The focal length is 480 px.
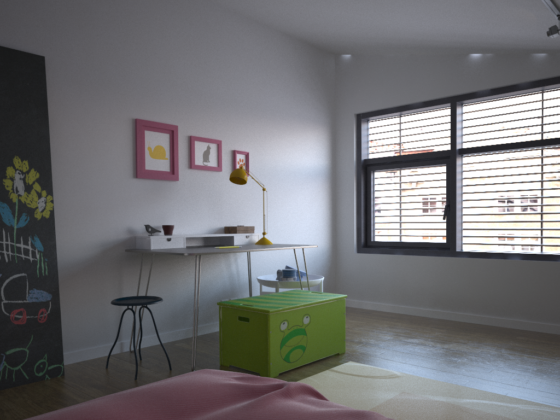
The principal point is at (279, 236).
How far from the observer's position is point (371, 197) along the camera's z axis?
5329 millimetres

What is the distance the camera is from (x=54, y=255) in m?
3.03

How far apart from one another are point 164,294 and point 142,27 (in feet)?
6.69

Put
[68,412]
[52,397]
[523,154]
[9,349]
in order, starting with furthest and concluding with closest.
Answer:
[523,154]
[9,349]
[52,397]
[68,412]

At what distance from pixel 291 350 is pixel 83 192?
177 cm

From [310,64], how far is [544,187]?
2.59 metres

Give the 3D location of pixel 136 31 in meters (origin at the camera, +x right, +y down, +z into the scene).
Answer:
(-1.07, -1.53, 3.61)

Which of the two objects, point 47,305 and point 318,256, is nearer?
point 47,305

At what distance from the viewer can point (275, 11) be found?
4.08 metres

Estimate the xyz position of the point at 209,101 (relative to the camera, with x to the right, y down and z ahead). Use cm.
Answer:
(-60, -115, 413)

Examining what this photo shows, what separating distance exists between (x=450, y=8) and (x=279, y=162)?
2062 millimetres

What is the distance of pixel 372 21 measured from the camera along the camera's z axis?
12.8 ft

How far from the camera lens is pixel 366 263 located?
5.23 meters

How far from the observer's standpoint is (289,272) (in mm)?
4078

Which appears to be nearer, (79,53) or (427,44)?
(79,53)

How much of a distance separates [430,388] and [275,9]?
3154 mm

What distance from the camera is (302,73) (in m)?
5.03

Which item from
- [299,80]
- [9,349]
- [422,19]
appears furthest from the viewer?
[299,80]

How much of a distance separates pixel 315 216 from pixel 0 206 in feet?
10.3

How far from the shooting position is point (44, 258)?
117 inches

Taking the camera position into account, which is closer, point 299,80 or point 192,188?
point 192,188

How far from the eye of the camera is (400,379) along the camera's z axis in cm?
286

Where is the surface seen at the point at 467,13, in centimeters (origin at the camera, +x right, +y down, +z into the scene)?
(130, -154, 335)
